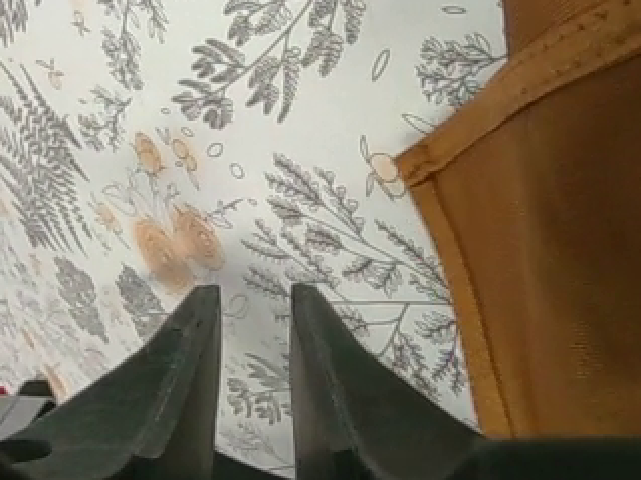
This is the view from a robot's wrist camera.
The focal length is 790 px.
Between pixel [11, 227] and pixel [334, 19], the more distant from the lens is pixel [11, 227].
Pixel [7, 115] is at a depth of 40 centimeters.
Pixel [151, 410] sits 9 centimeters from the camera.
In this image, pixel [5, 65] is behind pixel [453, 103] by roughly 18 centimeters.
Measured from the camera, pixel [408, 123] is 20 centimeters away.
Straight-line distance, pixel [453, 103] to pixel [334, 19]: 4 centimeters.
